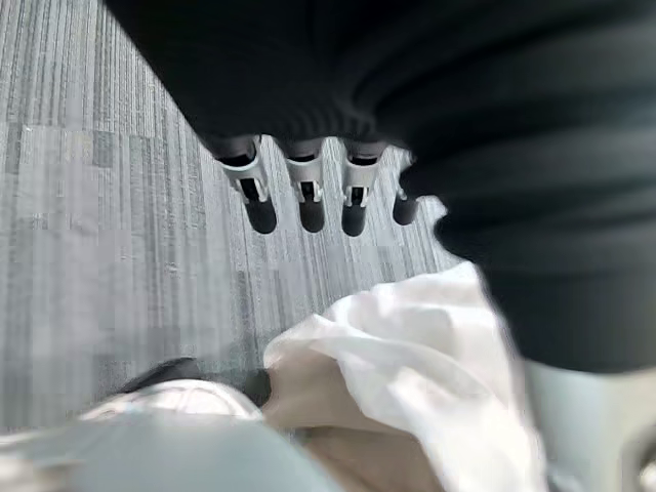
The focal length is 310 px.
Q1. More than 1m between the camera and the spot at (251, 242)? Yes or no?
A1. No

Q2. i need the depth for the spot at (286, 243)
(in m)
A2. 0.640m

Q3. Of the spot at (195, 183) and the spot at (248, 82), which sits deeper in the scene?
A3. The spot at (195, 183)

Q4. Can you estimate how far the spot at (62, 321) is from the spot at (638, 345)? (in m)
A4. 0.637m

